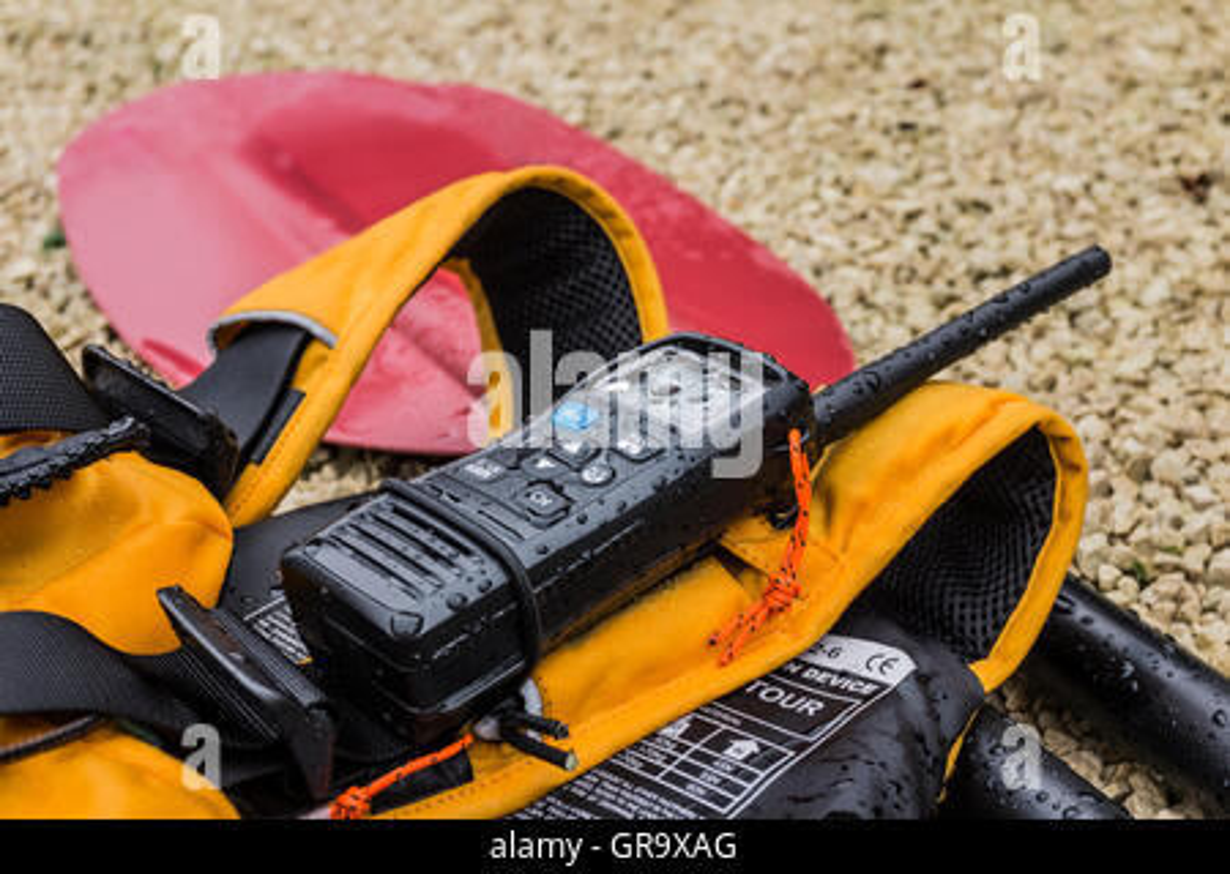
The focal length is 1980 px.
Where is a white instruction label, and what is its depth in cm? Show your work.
Location: (733, 741)
Opposite edges: (517, 818), (908, 656)
Apparent span = √((908 − 517)² + (818 − 656)²) = 423 px
Actual span ≈ 11.9 cm
Distance from the camera = focal length × actual span / apparent span = 1980 × 11.9 / 423 = 55.7 cm
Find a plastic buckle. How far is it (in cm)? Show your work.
Location: (258, 684)
Opposite edges: (170, 588), (332, 779)
Apparent span = √((332 − 170)² + (779 − 588)²) = 250 px
Actual span ≈ 6.4 cm
Distance from the camera = focal length × actual span / apparent span = 1980 × 6.4 / 250 = 50.7 cm
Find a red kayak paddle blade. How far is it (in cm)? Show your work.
Location: (348, 173)
Opposite edges: (64, 184), (829, 309)
Apparent span = √((829 − 64)² + (309 − 184)²) = 775 px
Actual span ≈ 37.6 cm
Distance from the camera = focal length × actual span / apparent span = 1980 × 37.6 / 775 = 96.1 cm
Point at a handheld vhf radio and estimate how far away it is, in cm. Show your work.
Location: (586, 509)
Opposite edges: (315, 656), (1094, 247)
Apparent span = √((1094 − 315)² + (656 − 247)²) = 880 px
Actual span ≈ 23.8 cm
Distance from the camera = focal length × actual span / apparent span = 1980 × 23.8 / 880 = 53.5 cm
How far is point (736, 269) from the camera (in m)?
0.91
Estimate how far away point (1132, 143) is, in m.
0.99
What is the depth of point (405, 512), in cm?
52.9
